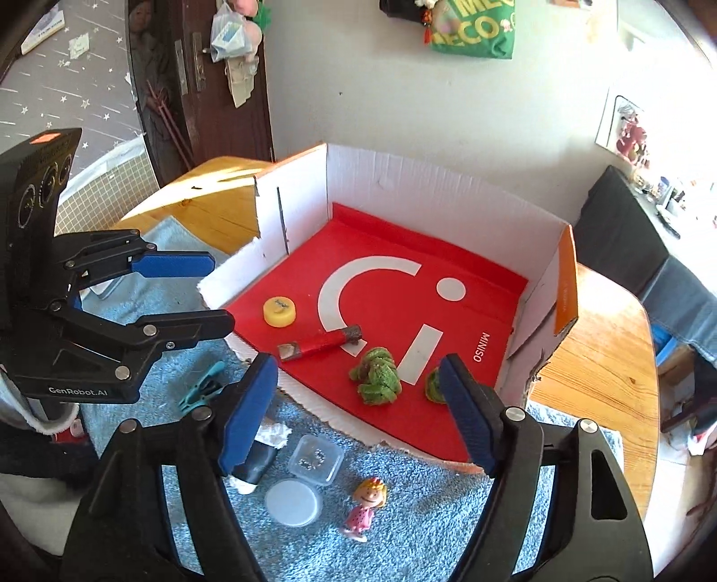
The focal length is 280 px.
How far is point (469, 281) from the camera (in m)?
0.29
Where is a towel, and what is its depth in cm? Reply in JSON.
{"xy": [416, 514], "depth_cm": 14.2}
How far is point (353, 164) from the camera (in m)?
0.29
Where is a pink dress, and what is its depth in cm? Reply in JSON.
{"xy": [359, 520], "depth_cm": 13.3}
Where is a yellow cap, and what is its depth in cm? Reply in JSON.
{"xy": [280, 310], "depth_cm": 24.1}
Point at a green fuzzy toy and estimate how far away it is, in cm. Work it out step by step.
Pixel: (377, 368)
Opposite edges: (357, 389), (395, 367)
Size in pixels = √((395 - 357)² + (389 - 367)²) = 44 px
Real size ≈ 3.2 cm
Distance from the camera = focal length × real size / size in pixels = 280 × 3.2 / 44 = 20.4 cm
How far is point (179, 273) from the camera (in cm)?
15.8
